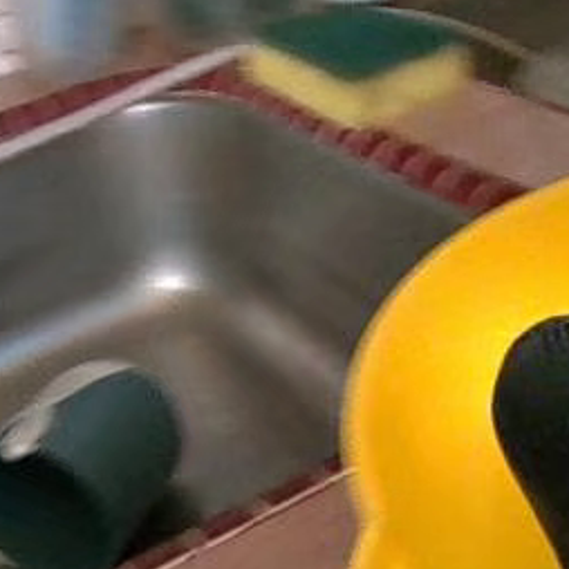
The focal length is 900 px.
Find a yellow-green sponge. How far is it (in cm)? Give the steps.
Pixel: (361, 66)
Opposite edges: (245, 67), (471, 67)
Size in pixels = 471 - 245 = 226 px
Actual size ~ 11.2 cm
Depth = focal length * actual size / size in pixels = 900 * 11.2 / 226 = 44.6 cm
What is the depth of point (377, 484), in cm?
16.6
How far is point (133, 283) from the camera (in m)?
0.56
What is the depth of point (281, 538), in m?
0.22
